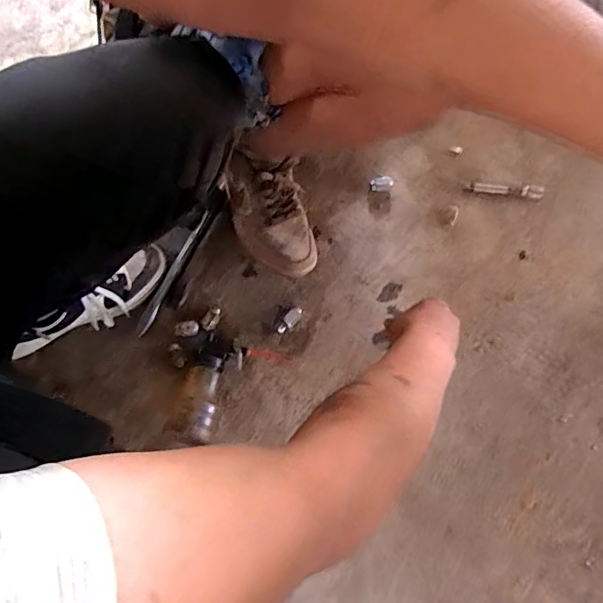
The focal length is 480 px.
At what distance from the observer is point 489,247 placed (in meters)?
0.764

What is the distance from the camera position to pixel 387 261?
2.510 ft

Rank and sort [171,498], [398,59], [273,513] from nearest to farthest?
[171,498]
[273,513]
[398,59]

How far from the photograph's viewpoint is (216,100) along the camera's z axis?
0.412 m

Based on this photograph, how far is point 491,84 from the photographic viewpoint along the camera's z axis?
0.254m

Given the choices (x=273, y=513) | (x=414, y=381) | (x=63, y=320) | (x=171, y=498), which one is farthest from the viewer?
(x=63, y=320)

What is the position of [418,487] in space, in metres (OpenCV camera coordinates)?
(0.160, 0.255, 0.660)

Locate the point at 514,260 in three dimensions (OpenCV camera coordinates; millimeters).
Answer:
(337, -65, 760)

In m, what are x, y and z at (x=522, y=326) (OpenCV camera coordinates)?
(0.339, 0.038, 0.738)

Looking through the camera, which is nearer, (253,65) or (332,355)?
(253,65)

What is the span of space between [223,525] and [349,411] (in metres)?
0.123

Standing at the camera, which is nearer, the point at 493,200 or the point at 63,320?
the point at 63,320

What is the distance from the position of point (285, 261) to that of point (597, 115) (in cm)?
50.1

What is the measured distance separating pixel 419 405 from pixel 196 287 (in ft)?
1.556

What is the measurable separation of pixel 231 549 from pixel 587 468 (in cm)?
66.3

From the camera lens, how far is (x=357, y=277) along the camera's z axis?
75.7cm

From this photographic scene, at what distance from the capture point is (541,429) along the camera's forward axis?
70.3 cm

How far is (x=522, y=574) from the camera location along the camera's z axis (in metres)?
0.653

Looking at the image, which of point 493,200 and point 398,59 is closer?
point 398,59

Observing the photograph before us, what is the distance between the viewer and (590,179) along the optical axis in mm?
800

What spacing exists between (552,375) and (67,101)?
2.355ft

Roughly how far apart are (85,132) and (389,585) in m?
0.661

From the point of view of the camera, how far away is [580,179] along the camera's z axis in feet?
2.617
